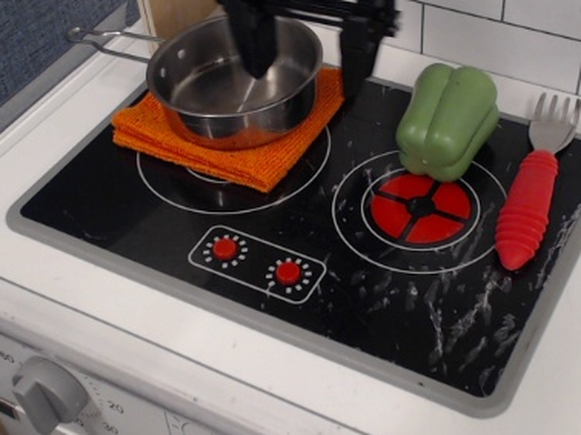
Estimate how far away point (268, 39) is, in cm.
51.0
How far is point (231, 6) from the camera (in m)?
0.48
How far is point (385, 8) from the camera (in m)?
0.46
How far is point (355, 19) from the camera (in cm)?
45.9
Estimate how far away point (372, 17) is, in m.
0.46
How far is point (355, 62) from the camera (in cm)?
47.6
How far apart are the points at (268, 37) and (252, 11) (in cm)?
3.0
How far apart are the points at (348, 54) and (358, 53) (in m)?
0.006
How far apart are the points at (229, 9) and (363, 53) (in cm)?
7.4
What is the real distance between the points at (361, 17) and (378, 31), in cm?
1.5
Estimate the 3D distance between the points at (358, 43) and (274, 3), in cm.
5.1
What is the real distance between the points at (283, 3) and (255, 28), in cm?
2.2
